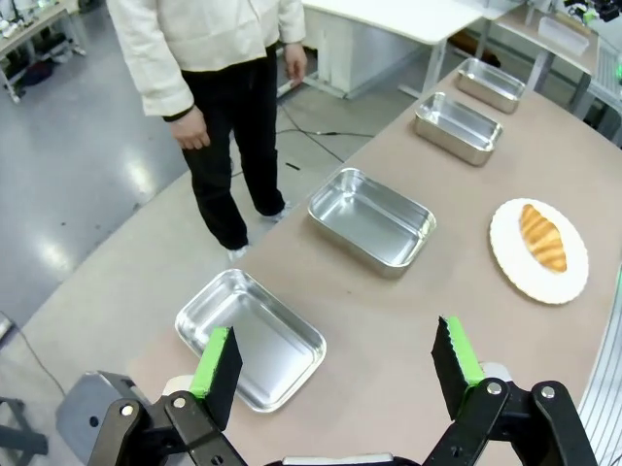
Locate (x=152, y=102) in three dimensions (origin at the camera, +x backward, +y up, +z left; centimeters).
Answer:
(-65.3, 28.6, 33.4)

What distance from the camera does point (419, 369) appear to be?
456 mm

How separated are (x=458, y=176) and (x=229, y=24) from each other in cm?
58.9

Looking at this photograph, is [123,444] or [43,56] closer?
[123,444]

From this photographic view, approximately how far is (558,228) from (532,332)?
0.232 m

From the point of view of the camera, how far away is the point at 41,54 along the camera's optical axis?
2865 millimetres

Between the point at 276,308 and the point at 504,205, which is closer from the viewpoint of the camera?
the point at 276,308

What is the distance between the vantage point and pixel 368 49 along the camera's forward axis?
2.020m

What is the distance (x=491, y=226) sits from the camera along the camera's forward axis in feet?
1.866

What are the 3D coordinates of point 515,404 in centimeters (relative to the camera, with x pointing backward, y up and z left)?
(-8.5, -5.0, -6.2)

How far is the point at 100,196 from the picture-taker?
1839 millimetres

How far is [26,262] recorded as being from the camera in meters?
1.594

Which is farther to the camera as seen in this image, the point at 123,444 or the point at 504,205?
the point at 504,205

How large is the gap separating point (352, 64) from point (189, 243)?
1.440 metres

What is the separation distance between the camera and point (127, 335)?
4.598ft

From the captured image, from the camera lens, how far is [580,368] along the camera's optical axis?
43.1 cm

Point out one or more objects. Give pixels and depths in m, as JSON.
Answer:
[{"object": "bread", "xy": [540, 236], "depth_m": 0.538}]

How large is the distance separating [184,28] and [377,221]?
22.42 inches
